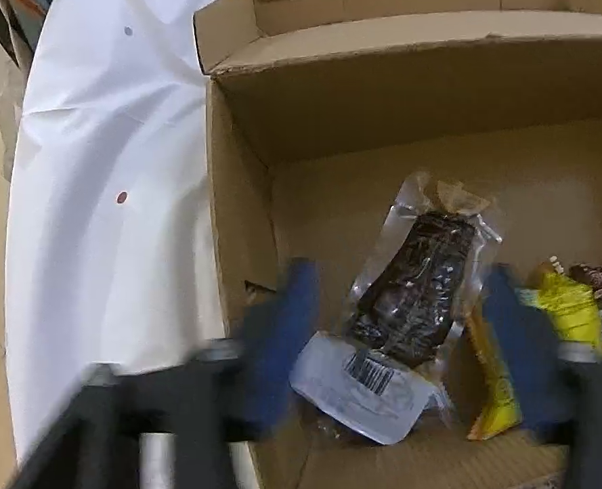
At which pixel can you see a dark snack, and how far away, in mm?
(416,294), 217 mm

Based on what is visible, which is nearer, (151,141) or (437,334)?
(437,334)

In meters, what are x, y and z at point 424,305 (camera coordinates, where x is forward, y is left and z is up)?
(0.215, -0.065, -0.034)

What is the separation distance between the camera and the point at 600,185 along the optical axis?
0.23 m

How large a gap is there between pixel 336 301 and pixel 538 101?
0.17 m

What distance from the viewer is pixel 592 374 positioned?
0.06 meters

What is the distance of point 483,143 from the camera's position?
0.24 meters

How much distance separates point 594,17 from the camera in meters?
0.17

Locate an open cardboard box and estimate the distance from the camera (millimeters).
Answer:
(463, 84), 183 millimeters

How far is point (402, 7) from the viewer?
0.959 feet

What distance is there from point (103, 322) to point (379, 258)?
7.84 inches

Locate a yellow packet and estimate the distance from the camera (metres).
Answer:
(565, 307), 0.173 metres

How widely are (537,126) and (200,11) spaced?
0.22 meters

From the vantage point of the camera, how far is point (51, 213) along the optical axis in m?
0.28

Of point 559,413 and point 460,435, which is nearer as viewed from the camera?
point 559,413

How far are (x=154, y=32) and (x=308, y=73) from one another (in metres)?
0.28

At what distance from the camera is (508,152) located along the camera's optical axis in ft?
0.78

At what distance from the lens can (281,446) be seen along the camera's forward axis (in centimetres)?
16.4

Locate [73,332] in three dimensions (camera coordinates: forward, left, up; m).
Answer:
(0.274, 0.172, -0.072)

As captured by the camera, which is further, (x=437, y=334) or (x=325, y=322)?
(x=325, y=322)
